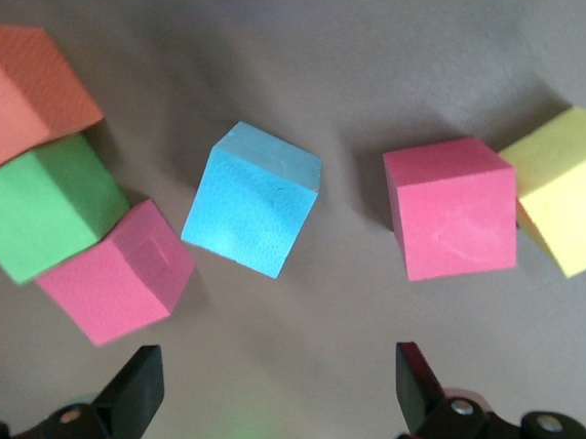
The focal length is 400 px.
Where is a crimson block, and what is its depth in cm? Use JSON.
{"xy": [124, 284], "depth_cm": 23.3}
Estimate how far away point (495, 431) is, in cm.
10.0
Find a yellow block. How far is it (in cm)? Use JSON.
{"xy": [574, 163], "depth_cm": 19.7}
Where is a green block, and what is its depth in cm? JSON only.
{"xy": [49, 202], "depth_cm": 21.8}
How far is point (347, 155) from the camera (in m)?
0.259
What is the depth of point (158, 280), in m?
0.248
